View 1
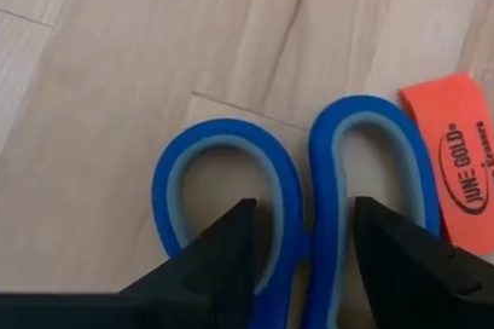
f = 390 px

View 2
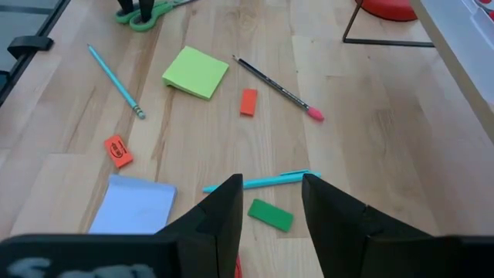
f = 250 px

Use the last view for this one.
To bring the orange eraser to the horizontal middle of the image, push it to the right.
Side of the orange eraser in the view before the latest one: right.
